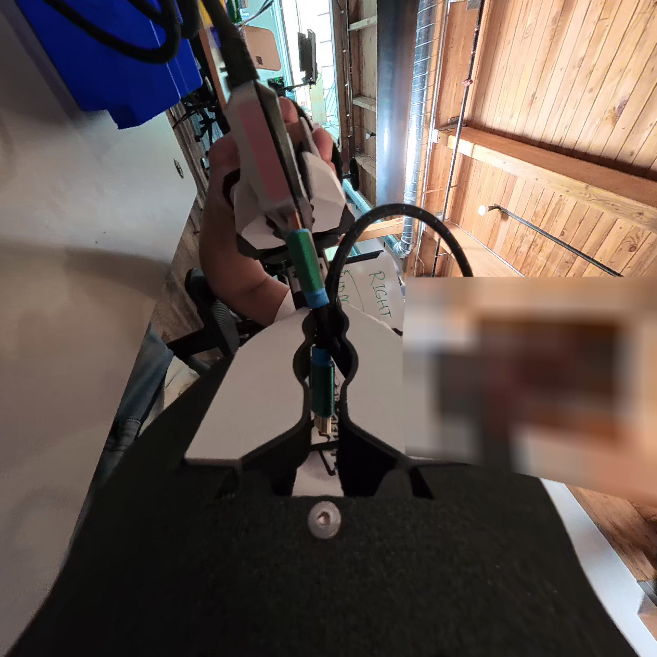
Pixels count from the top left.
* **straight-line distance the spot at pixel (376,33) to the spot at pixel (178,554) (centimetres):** 698.3
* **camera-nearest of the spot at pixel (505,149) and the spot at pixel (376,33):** spot at pixel (505,149)
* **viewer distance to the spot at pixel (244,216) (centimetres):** 16.3
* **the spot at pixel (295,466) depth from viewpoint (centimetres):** 7.5
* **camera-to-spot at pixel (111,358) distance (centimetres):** 24.2
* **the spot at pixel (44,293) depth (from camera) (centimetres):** 19.3
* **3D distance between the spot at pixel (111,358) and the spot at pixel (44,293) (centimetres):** 7.0
